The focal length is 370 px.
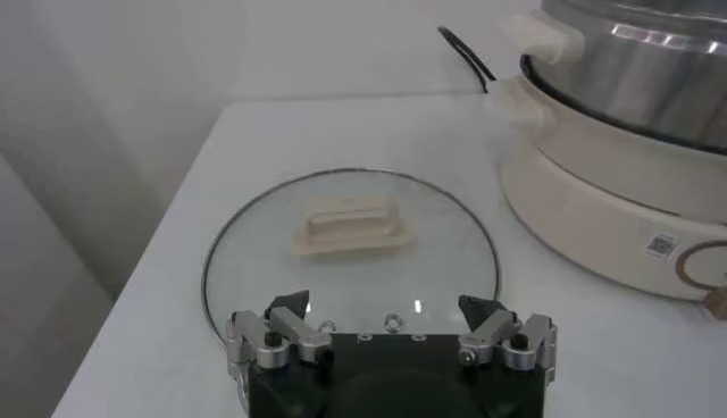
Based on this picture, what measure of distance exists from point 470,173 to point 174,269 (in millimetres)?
358

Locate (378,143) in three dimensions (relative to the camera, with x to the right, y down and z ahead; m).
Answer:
(0.019, -0.095, 0.530)

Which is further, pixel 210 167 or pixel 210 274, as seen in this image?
pixel 210 167

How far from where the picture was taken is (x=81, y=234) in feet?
2.611

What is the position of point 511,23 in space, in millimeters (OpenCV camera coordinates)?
(124, -159, 315)

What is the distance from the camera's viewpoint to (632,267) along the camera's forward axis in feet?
1.059

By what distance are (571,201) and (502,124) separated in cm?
27.3

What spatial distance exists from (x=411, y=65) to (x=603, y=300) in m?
0.449

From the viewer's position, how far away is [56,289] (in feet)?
2.007

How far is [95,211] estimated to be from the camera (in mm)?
759

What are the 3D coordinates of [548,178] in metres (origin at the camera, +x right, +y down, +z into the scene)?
(0.171, -0.030, 0.349)

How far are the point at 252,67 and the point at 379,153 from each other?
0.882 ft

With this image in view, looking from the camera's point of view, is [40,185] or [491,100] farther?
[40,185]

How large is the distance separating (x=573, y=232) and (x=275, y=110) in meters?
0.469

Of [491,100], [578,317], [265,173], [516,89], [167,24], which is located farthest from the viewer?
[491,100]

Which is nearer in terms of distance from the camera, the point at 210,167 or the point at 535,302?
the point at 535,302

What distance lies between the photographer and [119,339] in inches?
12.16

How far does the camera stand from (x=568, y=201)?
0.337 m

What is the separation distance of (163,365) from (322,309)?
13.1 centimetres

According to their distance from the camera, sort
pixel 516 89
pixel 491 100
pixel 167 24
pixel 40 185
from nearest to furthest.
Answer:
1. pixel 516 89
2. pixel 167 24
3. pixel 491 100
4. pixel 40 185

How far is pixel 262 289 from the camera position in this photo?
338 mm

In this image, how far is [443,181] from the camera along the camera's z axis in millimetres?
467

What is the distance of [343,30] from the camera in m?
0.576
